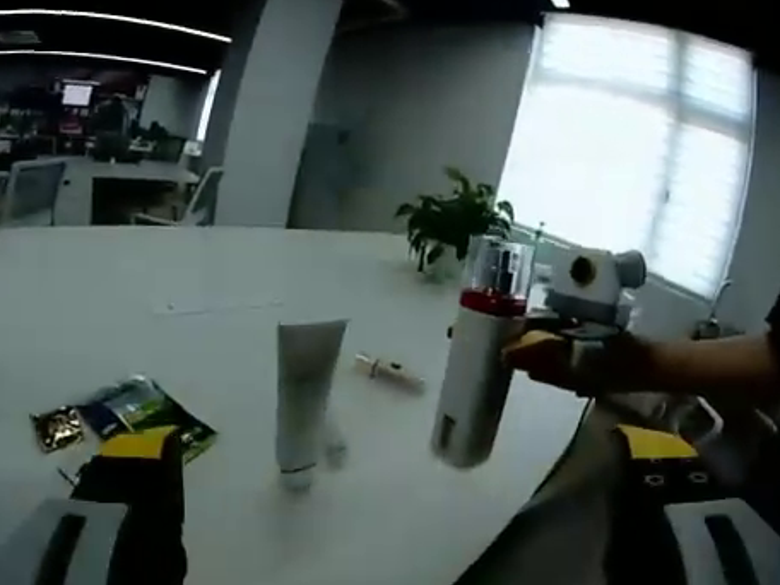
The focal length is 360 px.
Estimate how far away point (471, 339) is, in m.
0.222
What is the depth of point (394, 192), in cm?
320.7
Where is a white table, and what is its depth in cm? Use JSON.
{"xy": [135, 288], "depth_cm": 57.7}
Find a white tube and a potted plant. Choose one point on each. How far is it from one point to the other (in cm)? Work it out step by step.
White tube: at (308, 394), depth ~ 27.3 cm
Potted plant: at (455, 219), depth ~ 108.7 cm
Difference in the image plane ~ 35.6 cm
Depth difference = 108.7 - 27.3 = 81.4 cm
Total distance = sqrt(difference in the image plane**2 + depth difference**2) = sqrt(35.6**2 + 81.4**2) = 88.8 cm
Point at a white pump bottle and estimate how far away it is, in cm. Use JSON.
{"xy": [474, 373], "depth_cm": 21.9}
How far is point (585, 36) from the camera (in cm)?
203.2
